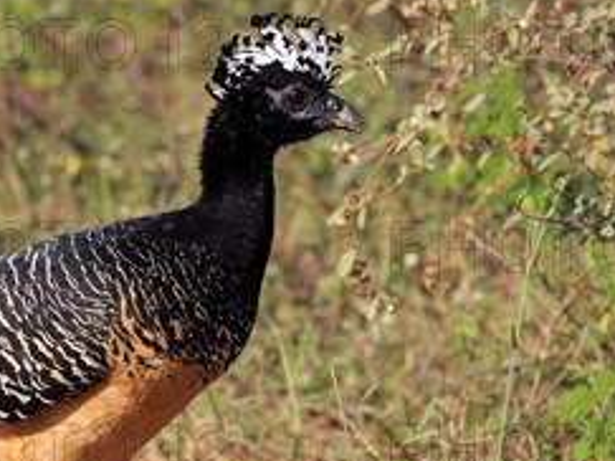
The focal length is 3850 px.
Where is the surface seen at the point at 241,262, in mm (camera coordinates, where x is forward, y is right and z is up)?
(11777, -201, -97)

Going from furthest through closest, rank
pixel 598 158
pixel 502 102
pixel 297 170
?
pixel 297 170 > pixel 502 102 > pixel 598 158

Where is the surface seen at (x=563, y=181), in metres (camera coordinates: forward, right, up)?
(11.32, 0.75, 0.14)

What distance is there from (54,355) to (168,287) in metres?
0.40

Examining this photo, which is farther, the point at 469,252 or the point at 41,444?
the point at 469,252

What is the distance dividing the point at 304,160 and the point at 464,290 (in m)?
3.68

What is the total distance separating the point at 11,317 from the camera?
11.8 meters

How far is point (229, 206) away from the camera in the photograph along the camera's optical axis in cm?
1195

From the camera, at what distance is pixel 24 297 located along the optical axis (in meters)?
11.9

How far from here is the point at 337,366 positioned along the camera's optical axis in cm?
1608

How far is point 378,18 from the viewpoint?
20349 millimetres

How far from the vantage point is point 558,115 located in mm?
10834

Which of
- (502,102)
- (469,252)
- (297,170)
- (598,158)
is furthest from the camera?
(297,170)

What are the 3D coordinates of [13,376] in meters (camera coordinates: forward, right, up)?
(11.54, -0.88, -0.44)

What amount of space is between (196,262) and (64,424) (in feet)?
2.12

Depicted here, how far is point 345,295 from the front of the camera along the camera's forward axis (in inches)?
689

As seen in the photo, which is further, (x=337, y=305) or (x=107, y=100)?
(x=107, y=100)

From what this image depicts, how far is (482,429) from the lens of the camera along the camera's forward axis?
45.5 ft

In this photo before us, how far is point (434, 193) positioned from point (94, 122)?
8.96ft

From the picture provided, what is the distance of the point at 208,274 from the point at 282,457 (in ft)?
11.3

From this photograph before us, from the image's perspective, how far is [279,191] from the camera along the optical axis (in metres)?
18.9

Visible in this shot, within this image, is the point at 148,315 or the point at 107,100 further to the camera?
the point at 107,100

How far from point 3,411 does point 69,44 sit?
9.41 m
